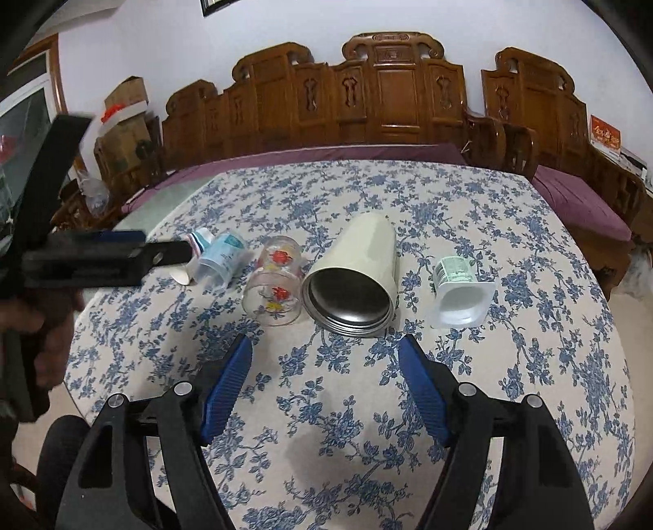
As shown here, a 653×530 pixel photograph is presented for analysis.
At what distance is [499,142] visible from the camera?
525 millimetres

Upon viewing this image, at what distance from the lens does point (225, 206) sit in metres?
0.557

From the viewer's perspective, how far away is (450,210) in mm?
413

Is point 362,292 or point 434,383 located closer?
point 434,383

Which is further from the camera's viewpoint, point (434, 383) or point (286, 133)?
point (286, 133)

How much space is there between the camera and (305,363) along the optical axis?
0.805 feet

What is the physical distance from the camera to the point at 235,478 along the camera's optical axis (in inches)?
6.29

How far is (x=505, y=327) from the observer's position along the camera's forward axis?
229mm

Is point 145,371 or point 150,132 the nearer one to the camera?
point 145,371

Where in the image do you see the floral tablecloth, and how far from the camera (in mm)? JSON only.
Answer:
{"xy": [510, 367], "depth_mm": 194}

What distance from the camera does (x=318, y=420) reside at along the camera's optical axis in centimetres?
19.9

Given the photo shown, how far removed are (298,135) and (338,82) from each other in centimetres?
38.1

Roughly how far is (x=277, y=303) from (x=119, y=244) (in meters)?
0.214

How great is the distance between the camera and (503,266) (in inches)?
11.55

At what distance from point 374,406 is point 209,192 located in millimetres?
694

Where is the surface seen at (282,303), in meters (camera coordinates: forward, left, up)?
(0.308, 0.053, -0.035)

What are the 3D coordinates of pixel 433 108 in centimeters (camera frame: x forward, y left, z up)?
(95.4, -53.3, 82.1)

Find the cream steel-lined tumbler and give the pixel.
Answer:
[355,273]

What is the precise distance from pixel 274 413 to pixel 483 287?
0.234 m
